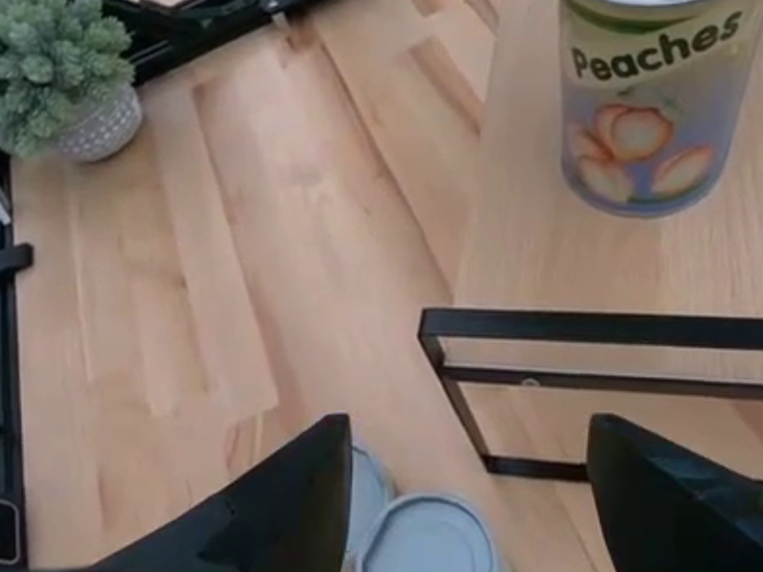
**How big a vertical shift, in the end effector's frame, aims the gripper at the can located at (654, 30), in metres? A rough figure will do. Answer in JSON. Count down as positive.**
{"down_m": -0.07}

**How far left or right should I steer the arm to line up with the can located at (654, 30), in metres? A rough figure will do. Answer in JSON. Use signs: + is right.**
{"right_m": 0.06}

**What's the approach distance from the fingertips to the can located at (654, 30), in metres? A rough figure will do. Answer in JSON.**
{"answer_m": 0.11}

